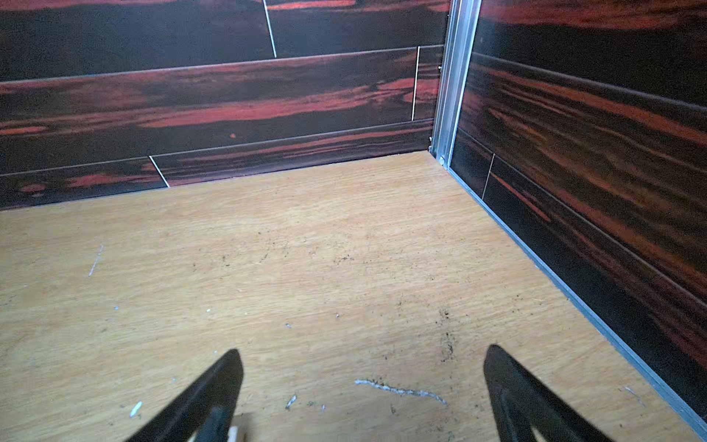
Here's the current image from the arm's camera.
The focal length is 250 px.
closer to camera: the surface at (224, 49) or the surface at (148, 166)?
the surface at (224, 49)
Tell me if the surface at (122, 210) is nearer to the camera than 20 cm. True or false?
false
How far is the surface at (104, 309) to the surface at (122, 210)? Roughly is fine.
around 19 cm
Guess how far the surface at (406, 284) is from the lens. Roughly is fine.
around 25 cm
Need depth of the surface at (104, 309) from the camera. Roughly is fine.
around 24 cm
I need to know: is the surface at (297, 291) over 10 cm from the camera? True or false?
true
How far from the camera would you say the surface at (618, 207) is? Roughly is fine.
around 23 cm
